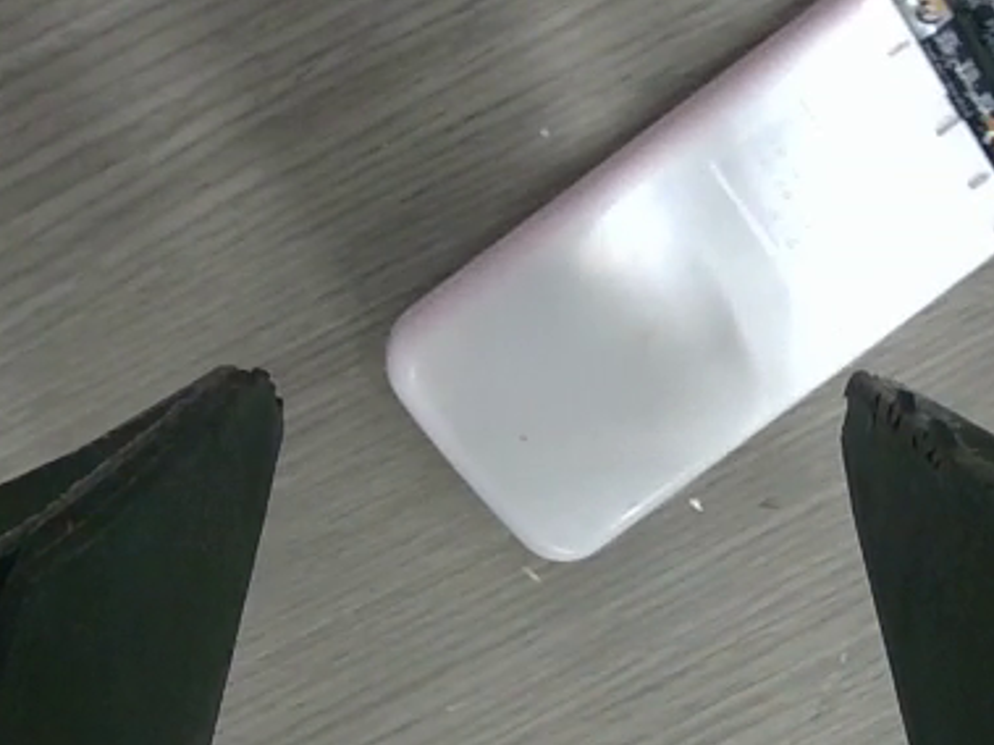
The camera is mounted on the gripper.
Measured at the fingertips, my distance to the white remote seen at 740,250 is 5.5cm.
